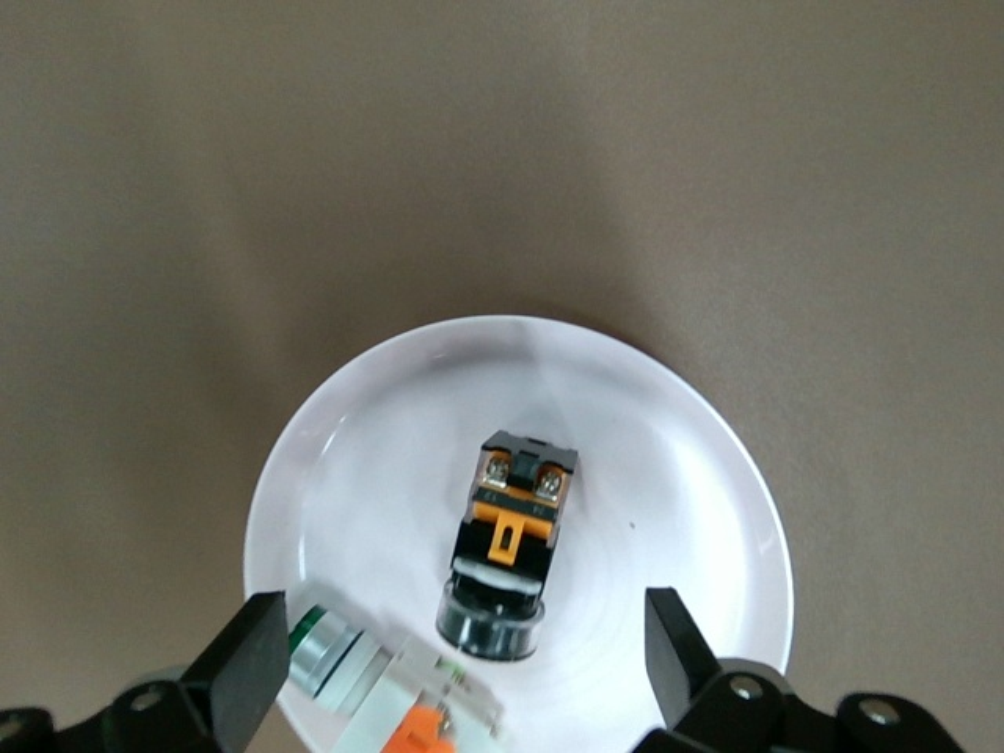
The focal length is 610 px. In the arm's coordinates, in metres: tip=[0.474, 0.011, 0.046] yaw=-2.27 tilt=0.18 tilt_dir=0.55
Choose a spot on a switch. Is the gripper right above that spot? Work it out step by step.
Switch: at (510, 542)
Where the gripper would land: (476, 579)
Offset right in the image ≈ 0.009 m
Offset up in the image ≈ 0.011 m
Image right, in the arm's axes = (cos(yaw), sin(yaw)) = (cos(-2.27), sin(-2.27)) = (-0.644, -0.765)
Image up, in the arm's axes = (-sin(yaw), cos(yaw)) = (0.765, -0.644)
Move = offset right · image right + offset up · image up = 0.009 · (-0.644, -0.765) + 0.011 · (0.765, -0.644) = (0.003, -0.014) m
Goal = tip + move = (0.474, 0.011) + (0.003, -0.014) = (0.477, -0.003) m
Distance to move = √(0.003² + (-0.014)²) = 0.014 m
Lined up (within 0.02 m)? 0.014 < 0.02, so yes
